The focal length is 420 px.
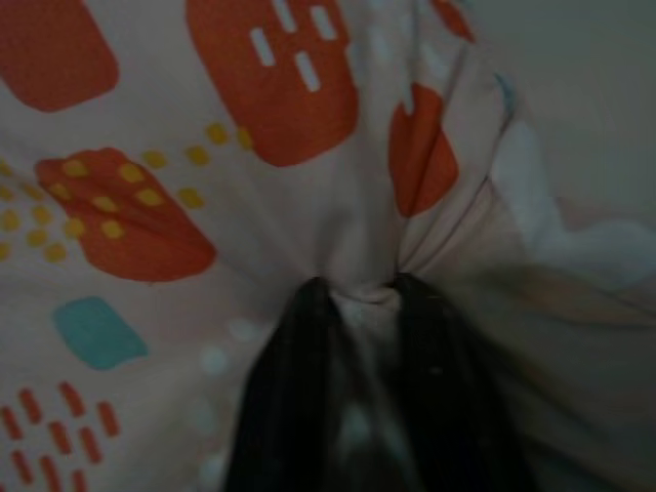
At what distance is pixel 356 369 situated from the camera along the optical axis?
9.2cm

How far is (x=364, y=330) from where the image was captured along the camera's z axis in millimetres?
93

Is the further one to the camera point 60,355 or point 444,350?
point 60,355

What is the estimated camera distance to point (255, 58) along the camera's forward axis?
87 millimetres

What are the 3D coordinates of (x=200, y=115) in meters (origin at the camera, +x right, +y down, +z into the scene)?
(-0.028, -0.028, 0.090)

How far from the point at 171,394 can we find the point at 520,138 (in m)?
0.103

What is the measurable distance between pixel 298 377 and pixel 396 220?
4.3 centimetres

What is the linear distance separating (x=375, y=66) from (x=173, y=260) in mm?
64

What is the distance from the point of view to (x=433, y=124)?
0.306 ft

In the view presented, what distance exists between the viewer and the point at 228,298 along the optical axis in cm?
10.1

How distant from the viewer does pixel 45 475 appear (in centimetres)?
10.5

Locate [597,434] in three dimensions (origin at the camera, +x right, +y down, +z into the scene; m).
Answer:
(0.054, 0.038, 0.084)

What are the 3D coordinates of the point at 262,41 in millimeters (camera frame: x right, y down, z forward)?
(-14, -42, 87)

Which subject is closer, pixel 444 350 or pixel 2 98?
pixel 444 350

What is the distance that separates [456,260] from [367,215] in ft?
0.081

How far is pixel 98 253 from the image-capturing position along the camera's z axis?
0.335 feet

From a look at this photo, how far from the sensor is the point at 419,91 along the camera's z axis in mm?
92

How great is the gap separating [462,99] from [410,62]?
0.047 ft

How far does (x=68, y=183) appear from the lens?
3.91 inches

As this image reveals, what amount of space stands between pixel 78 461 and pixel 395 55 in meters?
0.123
